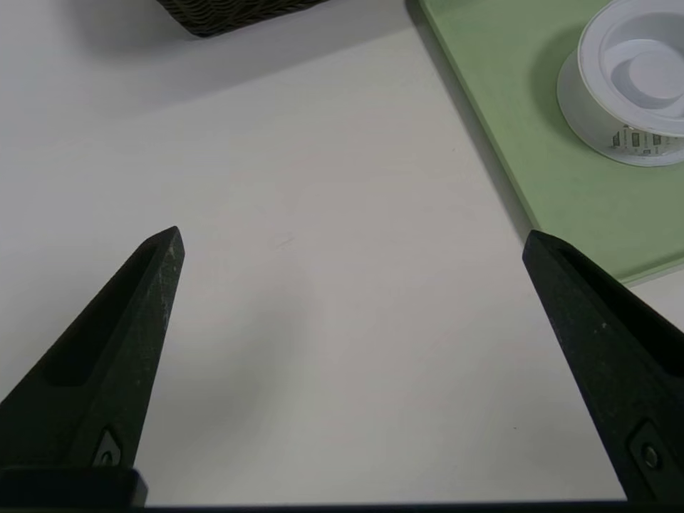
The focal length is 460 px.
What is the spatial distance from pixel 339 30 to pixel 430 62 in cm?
7.4

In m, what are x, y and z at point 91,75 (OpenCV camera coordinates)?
(-0.194, -0.140, 0.344)

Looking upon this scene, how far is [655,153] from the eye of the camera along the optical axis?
0.298m

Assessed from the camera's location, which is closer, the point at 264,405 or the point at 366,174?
the point at 264,405

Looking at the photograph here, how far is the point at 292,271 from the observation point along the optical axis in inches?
11.50

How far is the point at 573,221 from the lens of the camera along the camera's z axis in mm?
295

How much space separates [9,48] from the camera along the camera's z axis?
1.164 ft

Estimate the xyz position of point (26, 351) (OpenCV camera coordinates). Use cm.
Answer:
(-20.1, 6.1, 28.0)

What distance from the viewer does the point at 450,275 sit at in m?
0.288

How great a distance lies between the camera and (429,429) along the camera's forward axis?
0.262 m

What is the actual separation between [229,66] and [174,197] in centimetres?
11.1

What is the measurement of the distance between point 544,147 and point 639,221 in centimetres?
7.4

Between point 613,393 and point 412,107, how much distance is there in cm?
27.1

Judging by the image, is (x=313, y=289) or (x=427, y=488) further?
(x=313, y=289)

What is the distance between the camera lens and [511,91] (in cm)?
32.4

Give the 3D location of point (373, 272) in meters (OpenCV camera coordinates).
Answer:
(0.019, 0.010, 0.290)

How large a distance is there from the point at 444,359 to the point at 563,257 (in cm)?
17.5

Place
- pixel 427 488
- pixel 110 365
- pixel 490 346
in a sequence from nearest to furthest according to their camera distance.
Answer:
pixel 110 365, pixel 427 488, pixel 490 346

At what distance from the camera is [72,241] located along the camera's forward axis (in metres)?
0.302

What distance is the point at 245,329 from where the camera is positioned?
281 millimetres

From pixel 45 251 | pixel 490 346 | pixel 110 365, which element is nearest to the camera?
pixel 110 365

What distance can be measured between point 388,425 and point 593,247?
0.166 meters

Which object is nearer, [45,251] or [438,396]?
[438,396]
